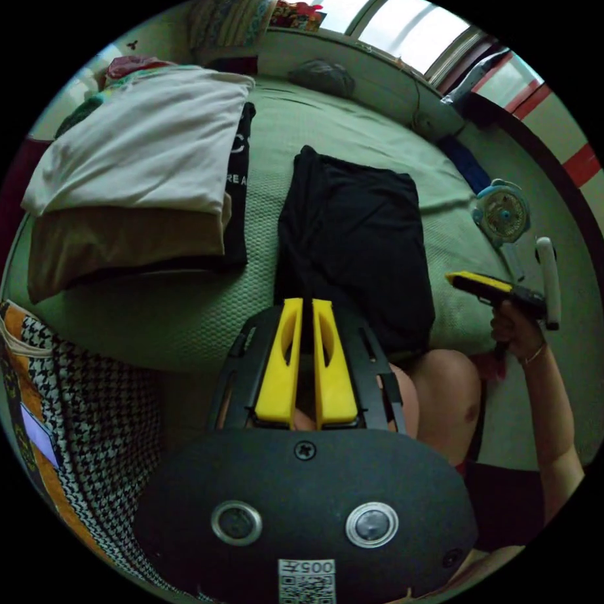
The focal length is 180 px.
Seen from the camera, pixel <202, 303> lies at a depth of 10.7 inches.
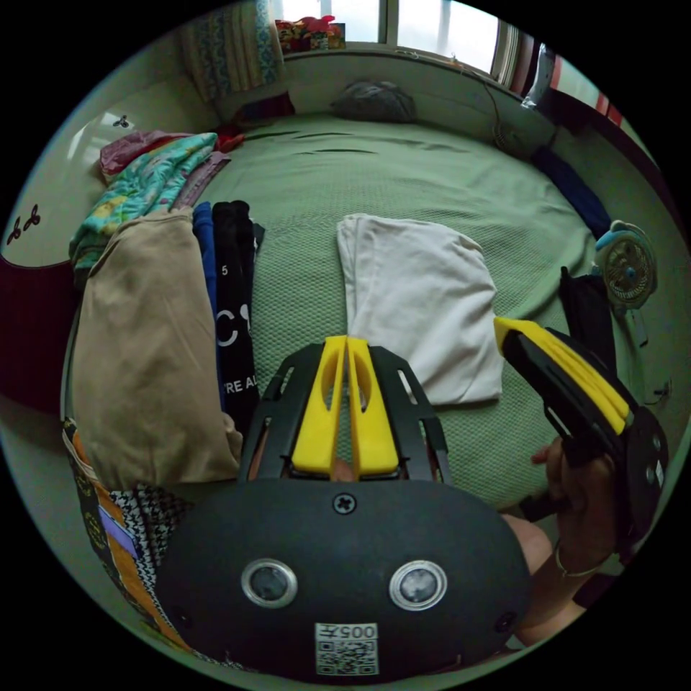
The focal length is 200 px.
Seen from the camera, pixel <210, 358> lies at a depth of 8.7 inches.
